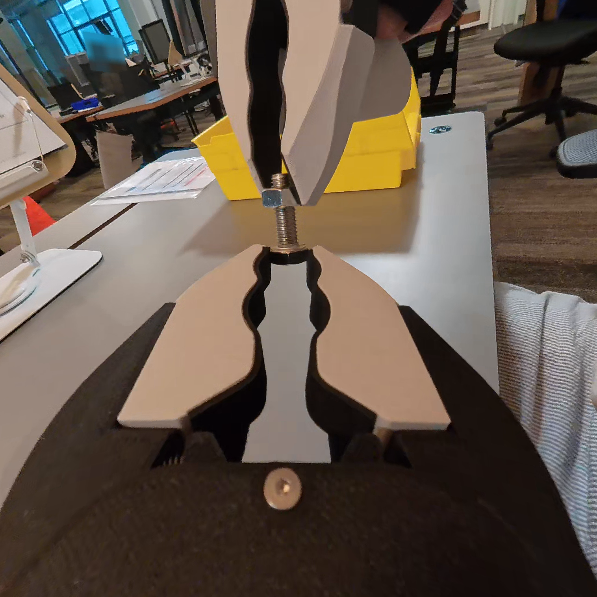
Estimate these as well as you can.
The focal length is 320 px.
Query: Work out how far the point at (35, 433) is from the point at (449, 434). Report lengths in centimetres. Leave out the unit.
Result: 31
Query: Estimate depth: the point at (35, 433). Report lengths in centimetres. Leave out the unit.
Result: 25
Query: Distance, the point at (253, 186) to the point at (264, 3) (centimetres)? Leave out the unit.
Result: 36
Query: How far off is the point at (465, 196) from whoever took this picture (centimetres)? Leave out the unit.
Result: 36
